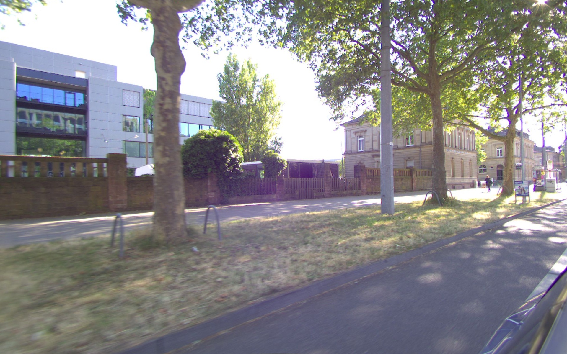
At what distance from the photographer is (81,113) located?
1718 inches

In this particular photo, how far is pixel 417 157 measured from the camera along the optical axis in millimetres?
35936

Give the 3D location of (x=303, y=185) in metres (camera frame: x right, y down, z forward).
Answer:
(1.65, 0.77, 20.41)

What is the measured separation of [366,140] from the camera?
41.6 meters

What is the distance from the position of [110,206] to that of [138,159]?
35940 mm

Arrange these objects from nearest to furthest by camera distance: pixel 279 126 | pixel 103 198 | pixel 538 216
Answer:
pixel 538 216
pixel 103 198
pixel 279 126

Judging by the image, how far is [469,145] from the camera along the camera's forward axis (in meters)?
43.5

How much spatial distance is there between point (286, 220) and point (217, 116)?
81.9ft

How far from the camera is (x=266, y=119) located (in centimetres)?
3111

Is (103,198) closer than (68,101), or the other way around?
(103,198)

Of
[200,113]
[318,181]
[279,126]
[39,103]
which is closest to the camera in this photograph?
[318,181]

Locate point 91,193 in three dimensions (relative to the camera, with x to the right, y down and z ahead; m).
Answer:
(-7.98, 0.83, 12.42)

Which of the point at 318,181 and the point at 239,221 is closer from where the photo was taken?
the point at 239,221

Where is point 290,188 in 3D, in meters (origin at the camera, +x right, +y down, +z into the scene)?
(0.69, 0.95, 19.58)

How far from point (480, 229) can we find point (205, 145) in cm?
1241

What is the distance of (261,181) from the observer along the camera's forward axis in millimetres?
18054

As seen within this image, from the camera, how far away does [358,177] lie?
24810 millimetres

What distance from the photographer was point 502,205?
1336cm

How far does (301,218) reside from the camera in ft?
31.9

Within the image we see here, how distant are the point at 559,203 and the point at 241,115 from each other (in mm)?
24947

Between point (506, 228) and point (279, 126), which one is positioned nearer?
point (506, 228)

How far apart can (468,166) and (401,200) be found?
3049cm

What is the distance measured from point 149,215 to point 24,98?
47040 millimetres
